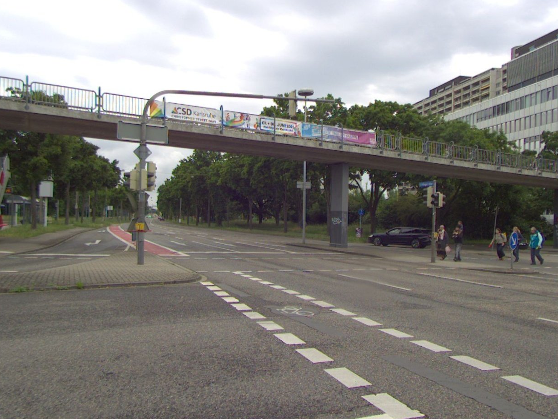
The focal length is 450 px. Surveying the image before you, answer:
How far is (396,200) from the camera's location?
59.6 m

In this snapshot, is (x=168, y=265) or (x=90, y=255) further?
(x=90, y=255)

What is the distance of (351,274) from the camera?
37.0 ft

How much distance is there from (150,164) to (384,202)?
50.8 meters

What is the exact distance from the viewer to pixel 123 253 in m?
13.9

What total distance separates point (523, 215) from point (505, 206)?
7069 millimetres

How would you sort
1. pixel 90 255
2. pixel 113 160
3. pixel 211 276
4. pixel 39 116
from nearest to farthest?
1. pixel 211 276
2. pixel 90 255
3. pixel 39 116
4. pixel 113 160

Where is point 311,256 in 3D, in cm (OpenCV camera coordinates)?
(116, 166, 1660)

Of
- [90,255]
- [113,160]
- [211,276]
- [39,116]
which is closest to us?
[211,276]

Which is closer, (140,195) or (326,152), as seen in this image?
(140,195)

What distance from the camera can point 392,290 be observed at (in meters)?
8.68

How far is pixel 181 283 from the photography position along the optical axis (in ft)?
27.1

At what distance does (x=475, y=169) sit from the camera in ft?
104

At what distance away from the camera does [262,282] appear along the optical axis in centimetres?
896

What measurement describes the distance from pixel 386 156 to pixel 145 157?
17875 mm

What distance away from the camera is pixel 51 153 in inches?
1262

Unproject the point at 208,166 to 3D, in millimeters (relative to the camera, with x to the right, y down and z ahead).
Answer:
(-12270, -7216, 77133)

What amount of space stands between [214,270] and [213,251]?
6198 millimetres

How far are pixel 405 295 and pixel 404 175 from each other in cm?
3352

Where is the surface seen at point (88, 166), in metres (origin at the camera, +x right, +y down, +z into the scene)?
(-20.11, -4.36, 46.24)

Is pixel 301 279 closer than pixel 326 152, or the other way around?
pixel 301 279

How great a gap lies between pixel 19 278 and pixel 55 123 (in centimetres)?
1362

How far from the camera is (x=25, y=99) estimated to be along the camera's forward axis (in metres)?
17.7
